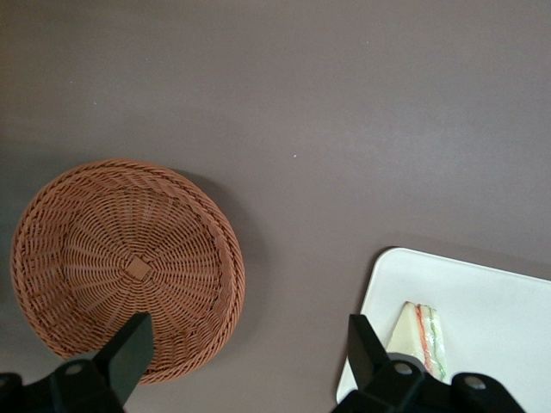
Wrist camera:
Depth-wise, along the approach, the tray at <482, 301> lies in front of the fingers by 28.3cm.
The range from the camera to the sandwich at <423, 340> is 43.7cm.
With respect to the gripper tips, the lateral displacement of the basket at <129, 268> is 18.5cm to the left.
Along the camera's viewing axis, the basket at <129, 268> is 44.6cm out.
Getting the TCP in line with the sandwich at <423, 340> takes 20.5cm to the right and 16.1cm down.
To center on the tray at <482, 301>, the arm must translate right.
